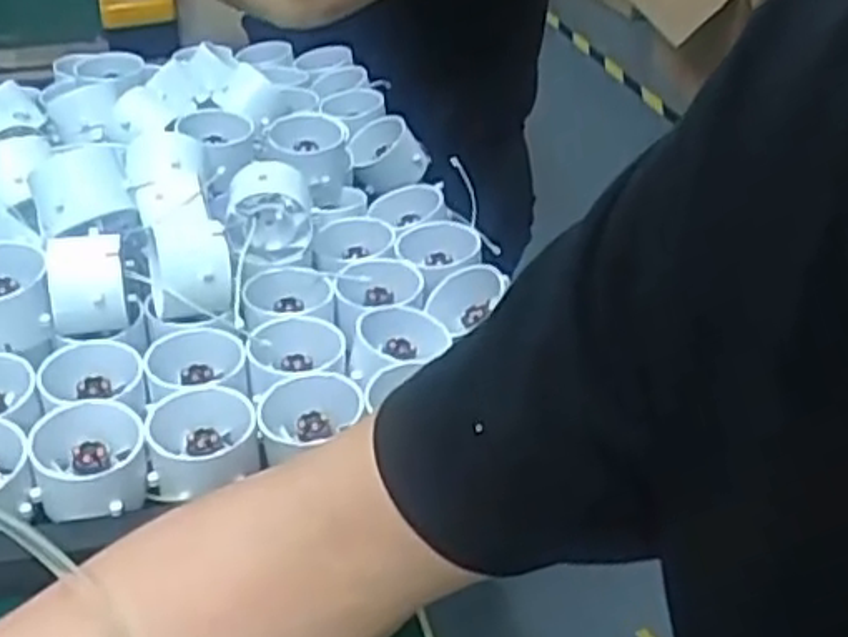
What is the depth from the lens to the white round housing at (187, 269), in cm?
52.0
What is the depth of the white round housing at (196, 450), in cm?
46.2
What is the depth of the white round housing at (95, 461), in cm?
45.9
